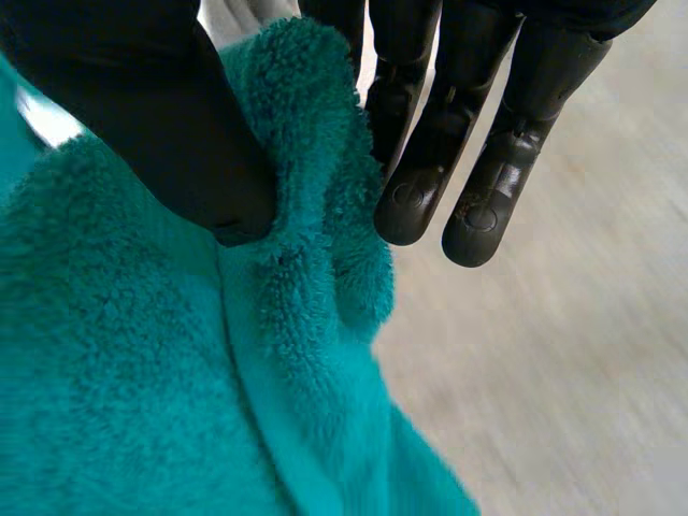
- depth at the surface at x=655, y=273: 55 centimetres
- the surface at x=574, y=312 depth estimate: 57 centimetres
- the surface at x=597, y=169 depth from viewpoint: 63 centimetres
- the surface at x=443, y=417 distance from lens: 59 centimetres
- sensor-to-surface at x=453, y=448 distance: 57 centimetres
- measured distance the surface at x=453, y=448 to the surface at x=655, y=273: 35 centimetres
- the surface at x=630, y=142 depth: 62 centimetres
